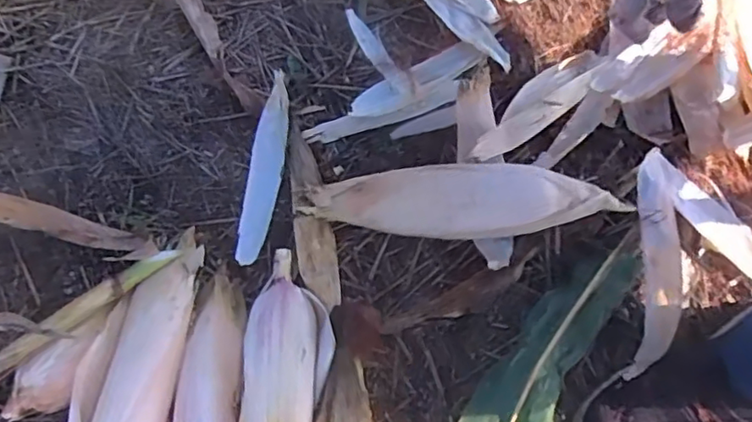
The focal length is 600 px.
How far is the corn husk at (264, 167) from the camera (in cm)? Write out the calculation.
Edge pixels: (283, 72), (249, 265)
True size ≈ 20.7 cm
Size in the image = √((283 − 249)² + (265 − 72)²) = 196 px
Distance = focal length × true size ÷ size in the image = 600 × 20.7 ÷ 196 = 63.4 cm
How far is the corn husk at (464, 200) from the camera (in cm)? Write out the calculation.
Edge pixels: (299, 206), (635, 206)
True size ≈ 32.8 cm
Size in the image = 635 − 299 = 336 px
Distance = focal length × true size ÷ size in the image = 600 × 32.8 ÷ 336 = 58.6 cm
